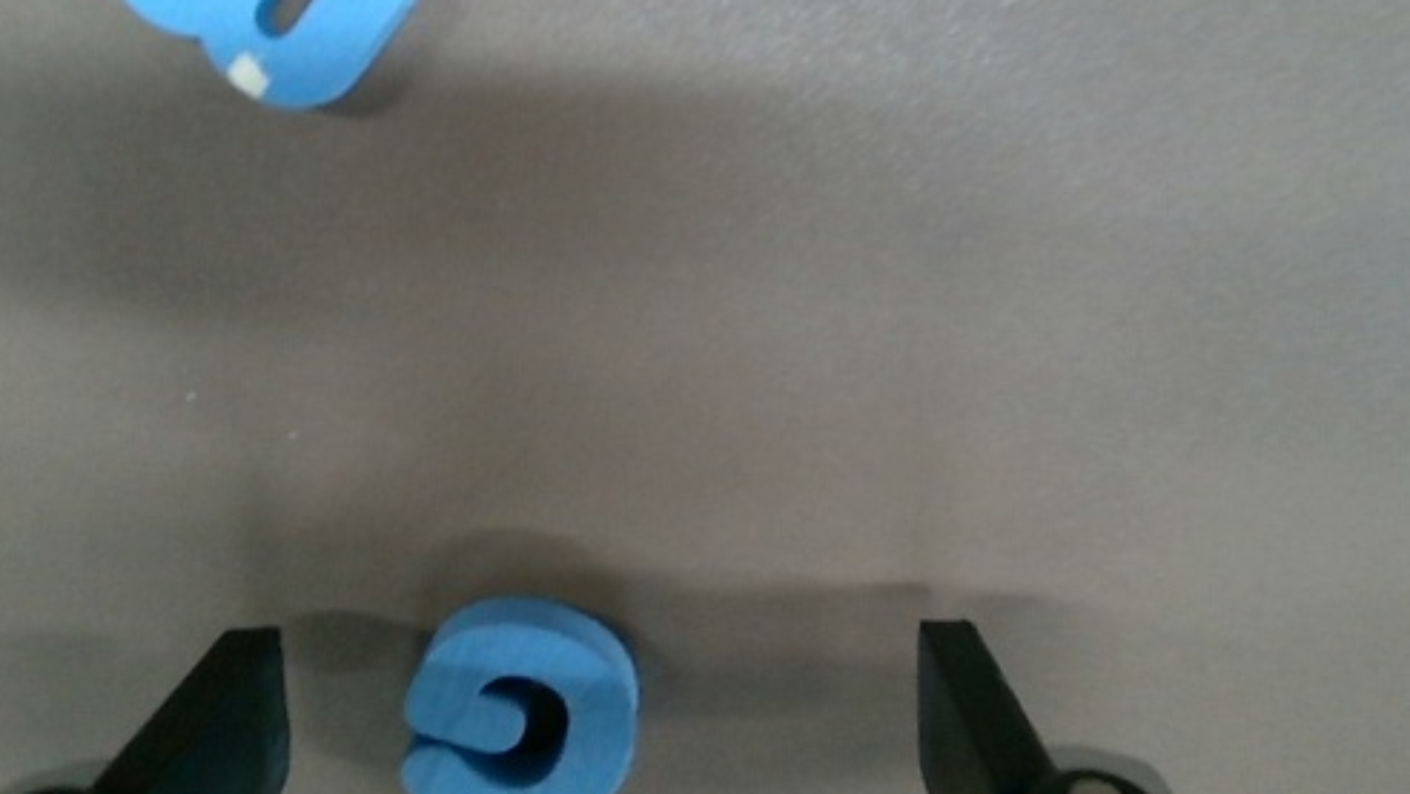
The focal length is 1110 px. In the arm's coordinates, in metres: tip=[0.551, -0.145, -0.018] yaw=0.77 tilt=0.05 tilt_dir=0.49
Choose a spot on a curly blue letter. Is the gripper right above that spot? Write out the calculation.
Curly blue letter: at (517, 709)
Where the gripper would land: (600, 649)
Gap right in the picture: about -0.011 m
Gap up in the picture: about 0.000 m
Picture right, in the arm's axes = (cos(yaw), sin(yaw)) = (cos(0.77), sin(0.77)) = (0.718, 0.696)
Picture up, in the arm's axes = (-sin(yaw), cos(yaw)) = (-0.696, 0.718)
Move = gap right * picture right + gap up * picture up = -0.011 * (0.718, 0.696) + 0.000 * (-0.696, 0.718) = (-0.008, -0.008) m
New position = tip + move = (0.551, -0.145) + (-0.008, -0.008) = (0.543, -0.153) m
Length of the move = sqrt((-0.008)^2 + (-0.008)^2) = 0.011 m
Lined up (within 0.02 m)? 0.011 < 0.02, so yes
